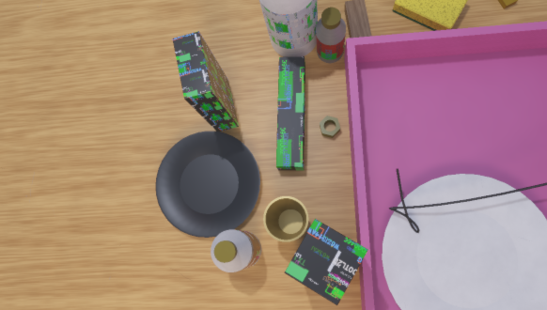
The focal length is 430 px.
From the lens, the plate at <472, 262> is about 667 mm away.
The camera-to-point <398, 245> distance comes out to 677 mm.
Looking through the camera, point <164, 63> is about 805 mm away.
